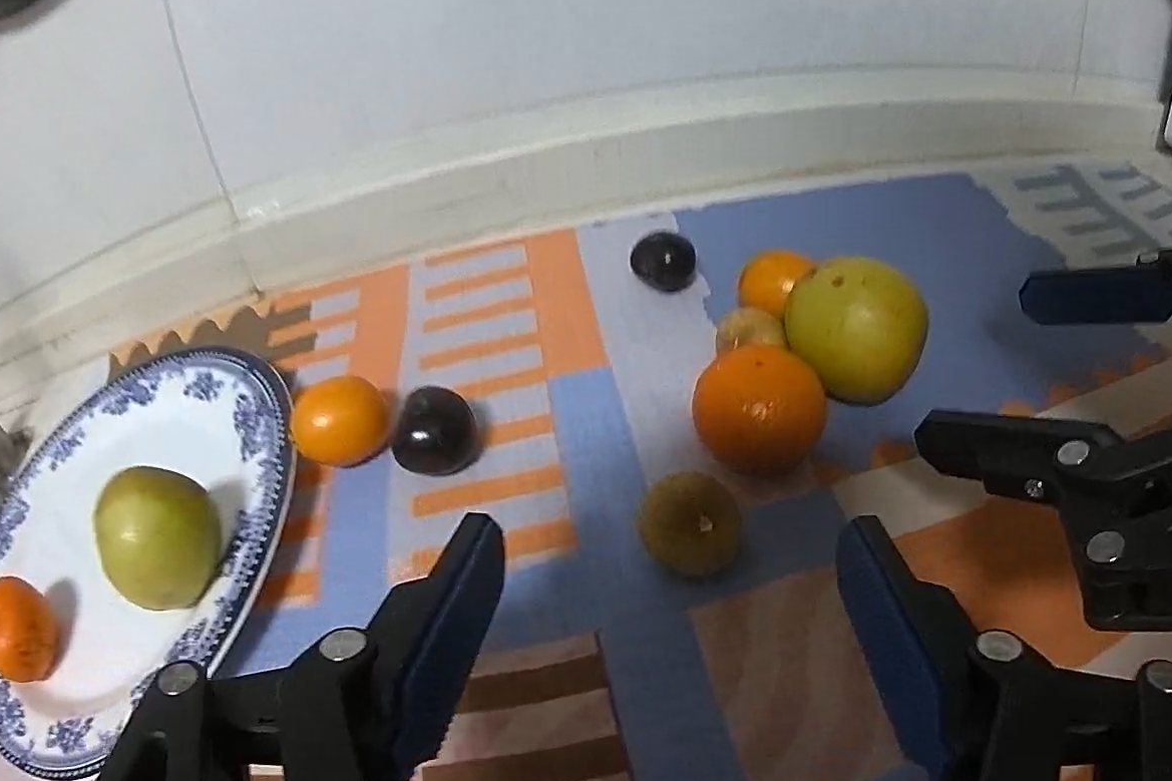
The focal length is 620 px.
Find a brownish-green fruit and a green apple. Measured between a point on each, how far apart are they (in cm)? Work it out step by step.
Brownish-green fruit: at (690, 523), depth ≈ 15.3 cm
Green apple: at (158, 535), depth ≈ 13.3 cm
Gap across the image ≈ 16.0 cm
Depth gap = 15.3 - 13.3 = 2.0 cm
Distance = √(gap across the image² + depth gap²) = √(16.0² + 2.0²) = 16.1 cm
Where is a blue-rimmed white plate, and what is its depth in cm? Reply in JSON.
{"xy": [262, 448], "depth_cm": 19.4}
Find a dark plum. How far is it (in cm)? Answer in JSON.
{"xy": [437, 430], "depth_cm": 18.6}
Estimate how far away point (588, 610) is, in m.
0.16
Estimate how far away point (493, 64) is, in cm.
27.9
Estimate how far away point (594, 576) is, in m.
0.17
